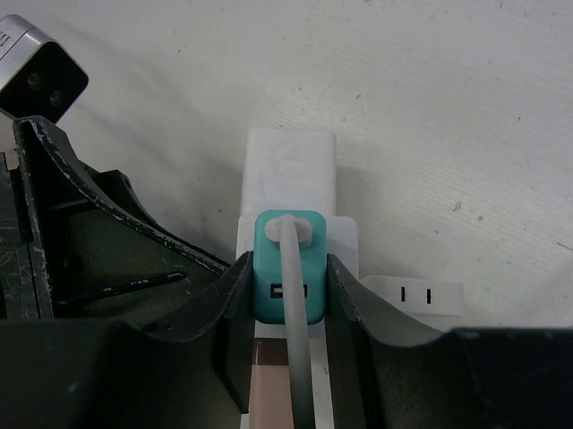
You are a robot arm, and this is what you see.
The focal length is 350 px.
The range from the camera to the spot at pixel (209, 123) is 285 millimeters.
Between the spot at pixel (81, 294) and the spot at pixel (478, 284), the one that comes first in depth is the spot at pixel (81, 294).
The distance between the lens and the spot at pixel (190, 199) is 286 millimeters.
